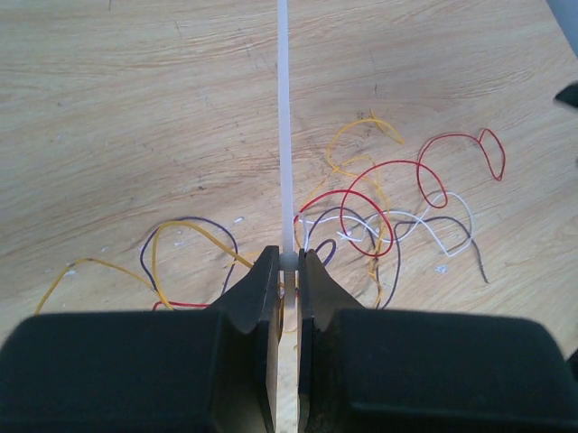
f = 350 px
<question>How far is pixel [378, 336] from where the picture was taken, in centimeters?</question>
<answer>It's 3.3cm away.</answer>
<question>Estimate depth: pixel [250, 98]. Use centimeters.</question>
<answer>Around 33.4cm.</answer>
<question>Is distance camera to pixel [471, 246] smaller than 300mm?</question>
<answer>no</answer>
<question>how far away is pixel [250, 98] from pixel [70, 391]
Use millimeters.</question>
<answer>Estimated: 330mm.</answer>
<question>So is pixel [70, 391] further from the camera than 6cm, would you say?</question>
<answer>no</answer>
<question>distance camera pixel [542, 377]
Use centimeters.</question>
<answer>Roughly 3.0cm from the viewpoint.</answer>
